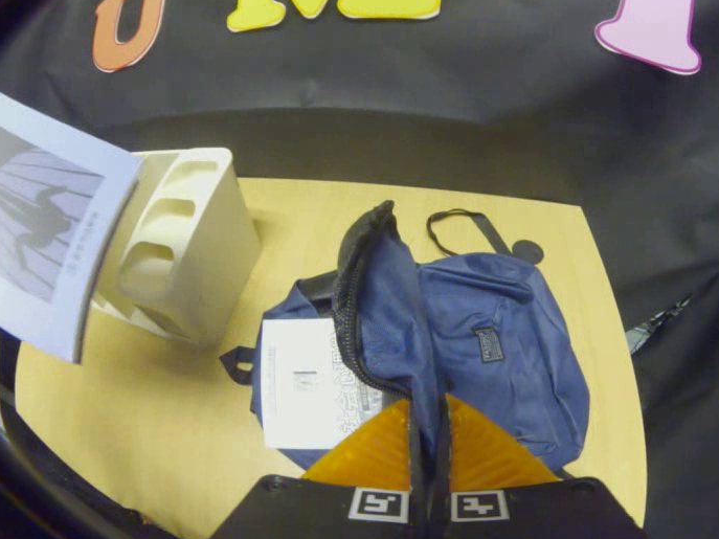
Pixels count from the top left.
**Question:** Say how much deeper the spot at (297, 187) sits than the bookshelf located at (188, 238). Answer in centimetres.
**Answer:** Around 30.3 centimeters, I think.

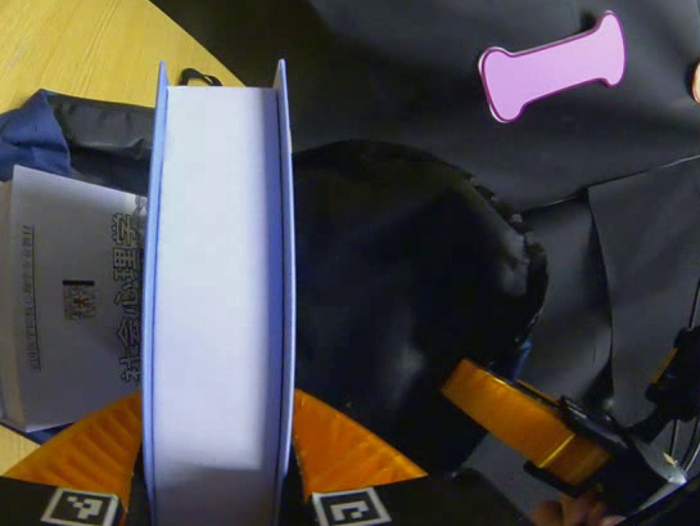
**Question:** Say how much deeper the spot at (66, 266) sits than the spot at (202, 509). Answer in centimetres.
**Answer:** Around 9.1 centimeters, I think.

